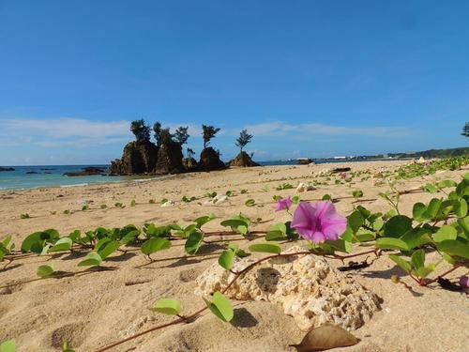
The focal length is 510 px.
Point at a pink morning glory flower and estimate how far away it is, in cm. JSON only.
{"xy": [318, 221], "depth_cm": 57.7}
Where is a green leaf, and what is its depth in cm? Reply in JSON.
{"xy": [391, 244], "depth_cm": 58.2}
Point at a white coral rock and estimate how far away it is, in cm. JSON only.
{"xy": [296, 289], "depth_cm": 57.3}
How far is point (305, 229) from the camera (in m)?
0.570
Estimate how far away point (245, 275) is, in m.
0.630
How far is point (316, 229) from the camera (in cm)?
57.9
